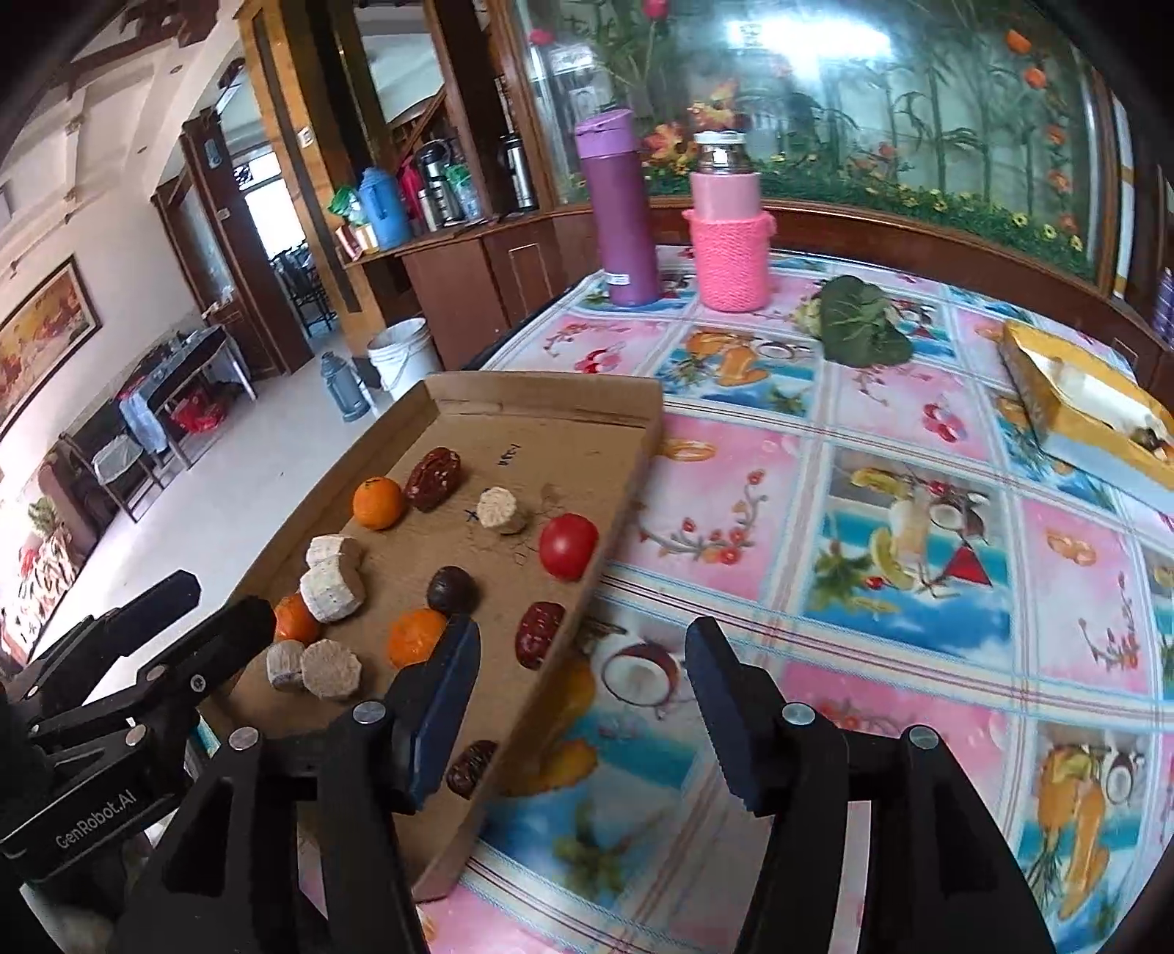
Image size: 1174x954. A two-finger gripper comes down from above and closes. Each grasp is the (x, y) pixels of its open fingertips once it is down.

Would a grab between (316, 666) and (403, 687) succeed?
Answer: No

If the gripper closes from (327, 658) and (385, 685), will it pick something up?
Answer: Yes

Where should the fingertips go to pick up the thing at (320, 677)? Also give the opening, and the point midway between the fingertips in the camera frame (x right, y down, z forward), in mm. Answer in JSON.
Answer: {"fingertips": [[342, 738], [351, 630]], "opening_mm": 63, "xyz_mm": [-118, 89, 194]}

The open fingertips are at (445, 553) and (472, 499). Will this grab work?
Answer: No

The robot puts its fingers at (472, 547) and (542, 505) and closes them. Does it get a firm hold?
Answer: Yes

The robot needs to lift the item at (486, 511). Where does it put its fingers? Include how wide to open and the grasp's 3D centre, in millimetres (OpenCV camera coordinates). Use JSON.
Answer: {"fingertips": [[471, 542], [542, 507]], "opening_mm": 45, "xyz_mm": [-41, 10, 250]}

